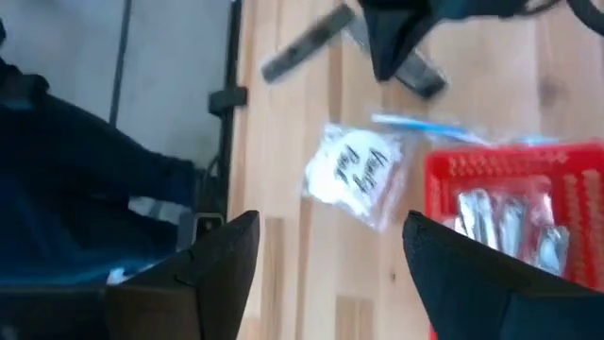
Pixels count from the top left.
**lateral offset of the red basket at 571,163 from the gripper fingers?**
18 centimetres to the right

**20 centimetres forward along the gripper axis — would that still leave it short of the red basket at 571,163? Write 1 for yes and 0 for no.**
0

